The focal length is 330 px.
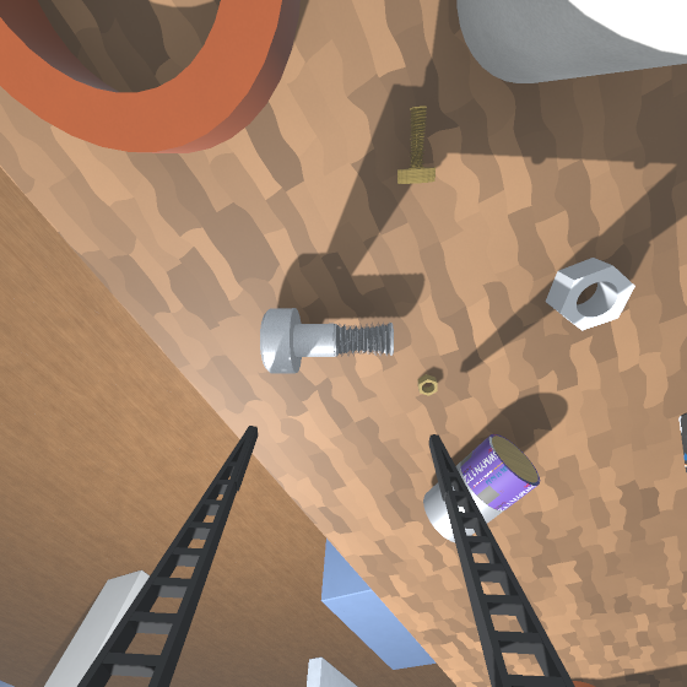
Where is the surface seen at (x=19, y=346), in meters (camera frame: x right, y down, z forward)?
(-1.180, 0.011, 1.213)

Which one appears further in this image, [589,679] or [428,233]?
[589,679]

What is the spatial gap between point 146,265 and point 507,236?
0.165m

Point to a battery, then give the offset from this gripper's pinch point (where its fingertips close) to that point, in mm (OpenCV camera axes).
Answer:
(487,482), offset (77, 29, 11)

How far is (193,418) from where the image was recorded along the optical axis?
1347 millimetres

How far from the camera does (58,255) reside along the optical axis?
1.044 meters

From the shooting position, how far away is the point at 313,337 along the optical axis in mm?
148

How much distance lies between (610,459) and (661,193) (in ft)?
0.504

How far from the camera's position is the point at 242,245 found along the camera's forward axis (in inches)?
5.96

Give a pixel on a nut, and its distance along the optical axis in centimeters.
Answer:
(428, 389), 18.2 centimeters

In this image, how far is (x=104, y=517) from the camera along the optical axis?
168.8 cm

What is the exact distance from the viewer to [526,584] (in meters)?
0.275

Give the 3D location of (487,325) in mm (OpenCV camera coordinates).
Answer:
(71, -9, 165)

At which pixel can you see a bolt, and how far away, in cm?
[416, 168], 12.5 cm

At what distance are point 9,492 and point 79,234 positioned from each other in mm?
2245

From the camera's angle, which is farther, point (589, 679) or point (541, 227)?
point (589, 679)

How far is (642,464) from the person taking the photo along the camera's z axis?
206 millimetres

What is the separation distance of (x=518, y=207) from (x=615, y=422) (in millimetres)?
141

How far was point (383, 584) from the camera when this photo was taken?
0.284 m

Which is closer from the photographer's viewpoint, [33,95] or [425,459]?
[33,95]
